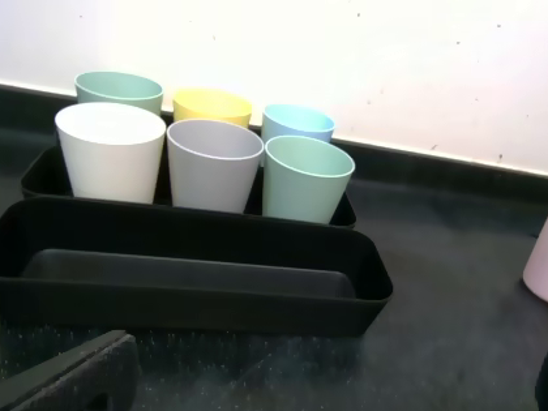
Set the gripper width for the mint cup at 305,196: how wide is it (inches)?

about 2.5 inches

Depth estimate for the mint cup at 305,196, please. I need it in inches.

about 13.3 inches

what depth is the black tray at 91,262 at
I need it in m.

about 0.313 metres

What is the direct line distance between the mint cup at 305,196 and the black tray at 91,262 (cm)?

about 16.8 centimetres

